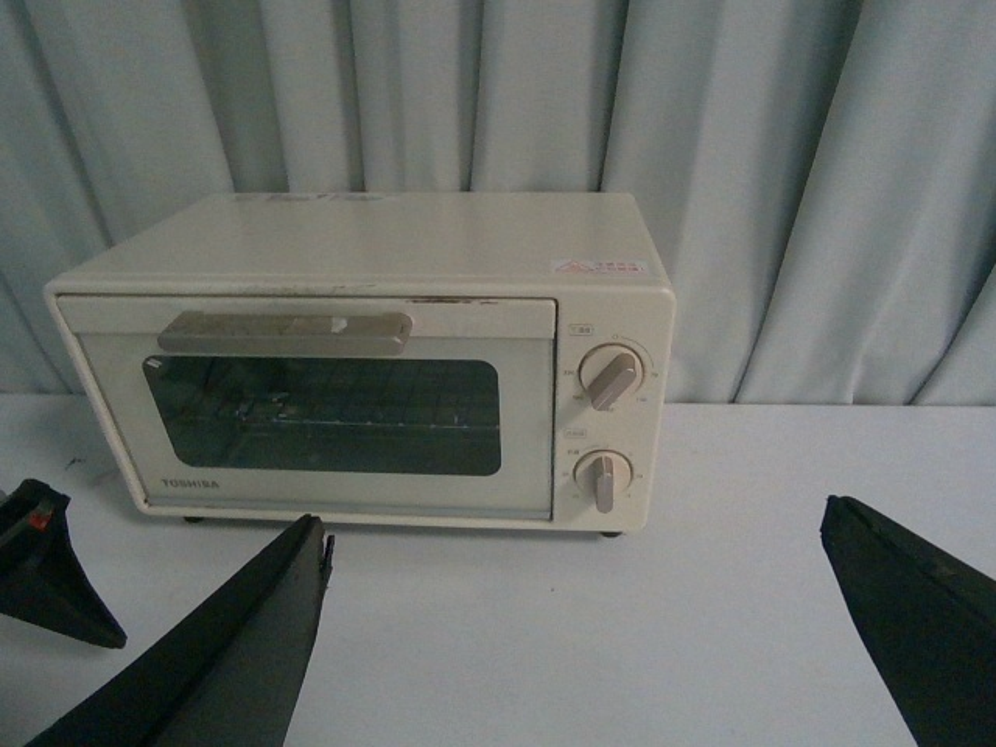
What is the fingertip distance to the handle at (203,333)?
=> About 11.3 in
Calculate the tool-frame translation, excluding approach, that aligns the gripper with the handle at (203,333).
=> 6.6 in left, then 2.9 in down
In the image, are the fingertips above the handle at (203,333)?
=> No
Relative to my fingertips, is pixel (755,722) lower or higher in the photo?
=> Lower
